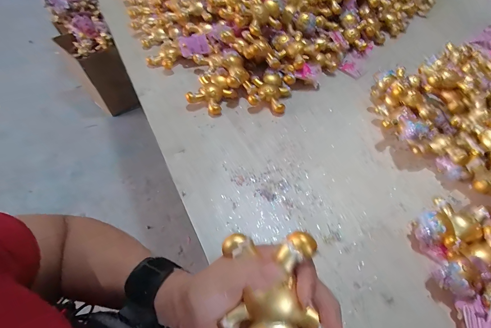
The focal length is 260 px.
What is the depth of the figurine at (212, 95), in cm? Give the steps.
Edges: (236, 80), (208, 113)
Real size ≈ 8.7 cm
Apparent size = √((236 - 208)² + (113 - 80)²) = 43 px
Distance from the camera = focal length · real size / apparent size = 260 · 8.7 / 43 = 52.6 cm
